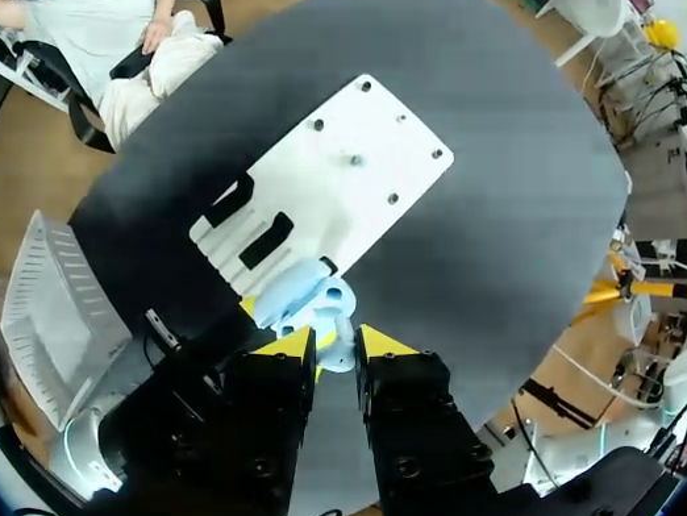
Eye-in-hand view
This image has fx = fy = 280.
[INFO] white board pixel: (349, 174)
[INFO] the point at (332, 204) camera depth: 30.2 cm
